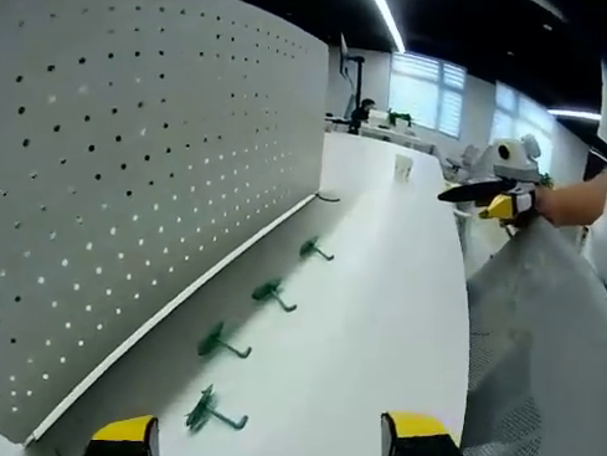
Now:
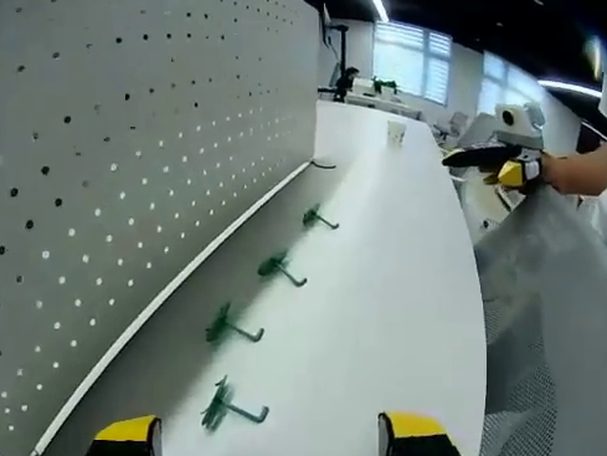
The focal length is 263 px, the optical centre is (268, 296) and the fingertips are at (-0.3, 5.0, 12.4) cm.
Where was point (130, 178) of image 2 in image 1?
[143, 203]
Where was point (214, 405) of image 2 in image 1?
[198, 410]
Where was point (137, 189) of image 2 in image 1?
[148, 213]
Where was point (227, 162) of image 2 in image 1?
[232, 193]
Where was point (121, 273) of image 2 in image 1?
[128, 287]
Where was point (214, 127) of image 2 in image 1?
[221, 160]
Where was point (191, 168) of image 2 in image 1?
[198, 198]
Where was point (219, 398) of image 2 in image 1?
[204, 404]
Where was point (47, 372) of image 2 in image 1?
[54, 364]
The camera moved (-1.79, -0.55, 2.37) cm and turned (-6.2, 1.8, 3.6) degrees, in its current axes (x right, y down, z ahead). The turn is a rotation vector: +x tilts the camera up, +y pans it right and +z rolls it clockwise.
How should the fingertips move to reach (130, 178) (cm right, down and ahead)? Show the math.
In image 1: (143, 203)
Lens distortion: too large to triangulate
Depth ≈ 17.6 cm
Right of the camera ≈ -11.1 cm
Down from the camera ≈ -9.5 cm
Offset = (right, down, depth) − fingertips = (-11.1, -9.5, 17.6) − (-0.3, 5.0, 12.4) = (-10.8, -14.5, 5.2) cm
If I closed now, would that point be between the fingertips? no
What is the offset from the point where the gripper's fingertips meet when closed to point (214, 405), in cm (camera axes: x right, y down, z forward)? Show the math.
In image 1: (198, 410)
Lens distortion: too large to triangulate
Depth ≈ 18.4 cm
Right of the camera ≈ -4.1 cm
Down from the camera ≈ 8.3 cm
Offset = (right, down, depth) − fingertips = (-4.1, 8.3, 18.4) − (-0.3, 5.0, 12.4) = (-3.8, 3.3, 6.0) cm
If I closed now, would that point be between the fingertips? no
